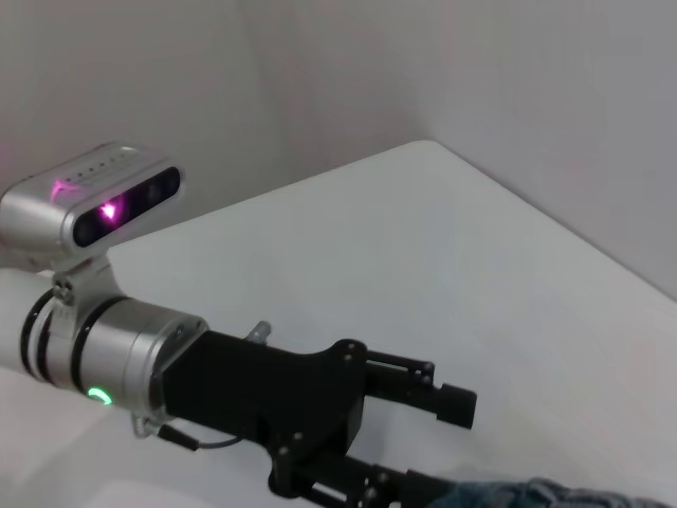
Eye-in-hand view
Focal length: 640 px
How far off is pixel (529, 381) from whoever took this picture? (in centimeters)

47.2 cm.

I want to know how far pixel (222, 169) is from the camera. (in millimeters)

1598 mm, roughly.

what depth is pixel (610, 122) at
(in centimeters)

About 49.0 cm from the camera.

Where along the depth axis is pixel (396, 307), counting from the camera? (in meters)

That's 0.566 m.

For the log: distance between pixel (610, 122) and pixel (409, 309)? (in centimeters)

Close to 21.9 cm.

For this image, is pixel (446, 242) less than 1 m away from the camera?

yes

